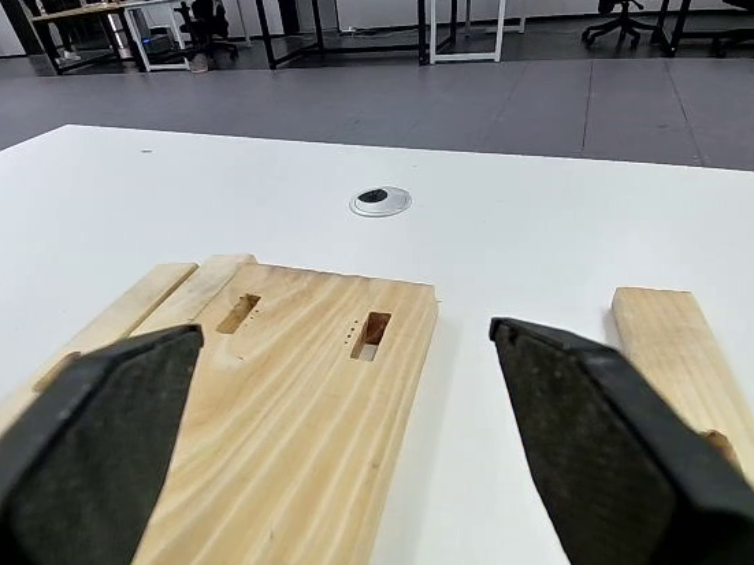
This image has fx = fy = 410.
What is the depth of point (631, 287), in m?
0.238
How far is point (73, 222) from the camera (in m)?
0.432
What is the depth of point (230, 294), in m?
0.262
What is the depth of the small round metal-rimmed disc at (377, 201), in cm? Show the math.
Real size ≈ 5.6 cm
Endpoints: (351, 201), (411, 201)
Size in the image = 411 - 351 = 60 px
Depth = focal length * real size / size in the image = 410 * 5.6 / 60 = 38.3 cm
